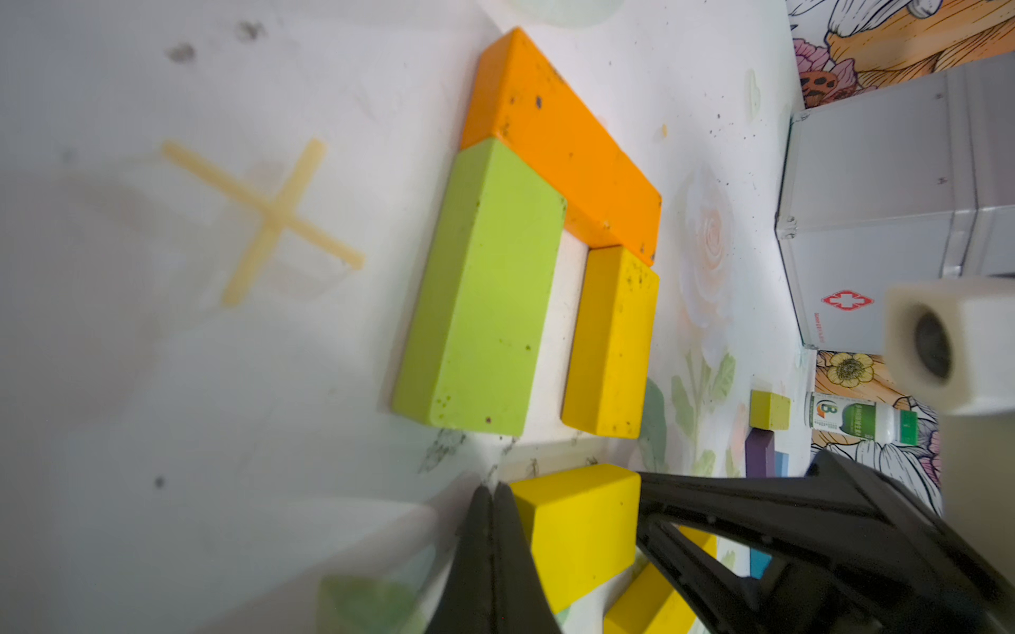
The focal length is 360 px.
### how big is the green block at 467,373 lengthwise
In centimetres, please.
roughly 6.0 centimeters

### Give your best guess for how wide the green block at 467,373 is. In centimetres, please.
roughly 3.2 centimeters

